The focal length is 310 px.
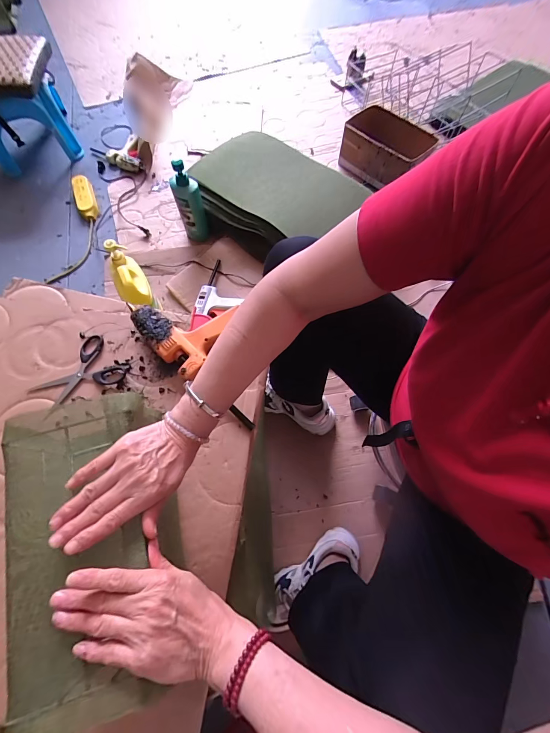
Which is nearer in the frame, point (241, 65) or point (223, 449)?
point (223, 449)

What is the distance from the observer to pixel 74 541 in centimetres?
29.8

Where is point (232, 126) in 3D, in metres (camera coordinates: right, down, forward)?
(-0.173, -0.986, 1.288)

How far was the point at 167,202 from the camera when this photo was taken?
3.644 ft

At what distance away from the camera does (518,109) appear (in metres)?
0.186

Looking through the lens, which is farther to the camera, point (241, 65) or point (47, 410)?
point (241, 65)

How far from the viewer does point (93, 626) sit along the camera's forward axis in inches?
11.03

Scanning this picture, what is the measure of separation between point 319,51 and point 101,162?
1175 millimetres

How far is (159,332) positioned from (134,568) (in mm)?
324

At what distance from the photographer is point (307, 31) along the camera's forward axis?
155.1 centimetres

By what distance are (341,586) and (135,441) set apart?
0.397 metres

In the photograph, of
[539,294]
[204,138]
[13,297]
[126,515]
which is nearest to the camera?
[539,294]

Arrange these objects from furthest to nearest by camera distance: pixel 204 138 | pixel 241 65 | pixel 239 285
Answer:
pixel 241 65 > pixel 204 138 > pixel 239 285

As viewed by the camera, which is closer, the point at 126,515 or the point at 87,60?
the point at 126,515

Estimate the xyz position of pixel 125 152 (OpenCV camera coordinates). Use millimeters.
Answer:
(-551, -790, 1154)

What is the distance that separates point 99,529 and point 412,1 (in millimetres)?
2751

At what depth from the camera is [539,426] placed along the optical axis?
23.1 centimetres

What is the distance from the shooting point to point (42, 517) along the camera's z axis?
0.321 meters

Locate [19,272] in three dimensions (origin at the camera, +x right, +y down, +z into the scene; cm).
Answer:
(-82.2, -30.2, 100.6)

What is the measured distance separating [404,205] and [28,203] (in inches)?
54.06

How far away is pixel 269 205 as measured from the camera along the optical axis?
907 mm

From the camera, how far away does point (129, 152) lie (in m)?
1.151

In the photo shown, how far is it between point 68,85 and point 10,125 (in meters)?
0.442
